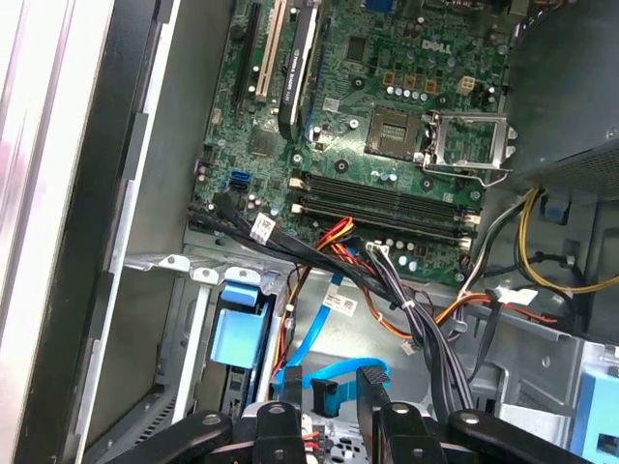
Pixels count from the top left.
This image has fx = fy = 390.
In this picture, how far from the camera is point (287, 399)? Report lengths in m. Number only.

0.126

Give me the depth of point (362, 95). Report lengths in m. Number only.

0.332

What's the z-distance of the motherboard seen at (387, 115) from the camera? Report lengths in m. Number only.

0.330

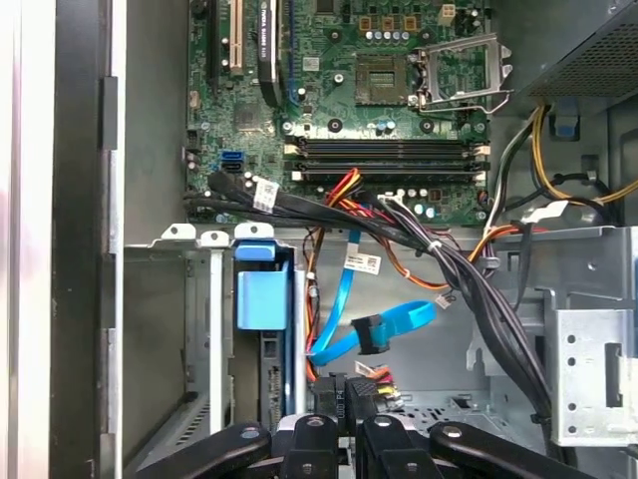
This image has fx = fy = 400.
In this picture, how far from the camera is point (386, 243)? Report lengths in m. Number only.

0.285

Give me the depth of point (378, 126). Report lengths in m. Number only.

0.313

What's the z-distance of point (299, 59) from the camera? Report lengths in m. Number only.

0.323

